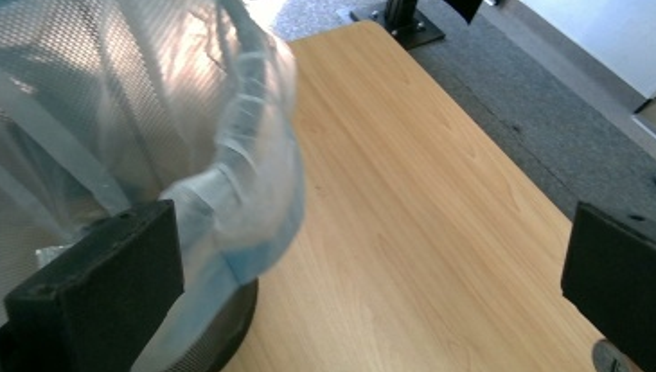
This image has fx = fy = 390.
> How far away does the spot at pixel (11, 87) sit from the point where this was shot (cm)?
25.8
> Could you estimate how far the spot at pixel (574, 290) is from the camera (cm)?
8.9
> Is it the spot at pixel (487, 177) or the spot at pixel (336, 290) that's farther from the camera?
spot at pixel (487, 177)
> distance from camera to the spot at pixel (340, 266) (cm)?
39.9
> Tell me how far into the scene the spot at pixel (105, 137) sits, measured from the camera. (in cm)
31.6
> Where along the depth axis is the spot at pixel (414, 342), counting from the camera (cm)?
36.4
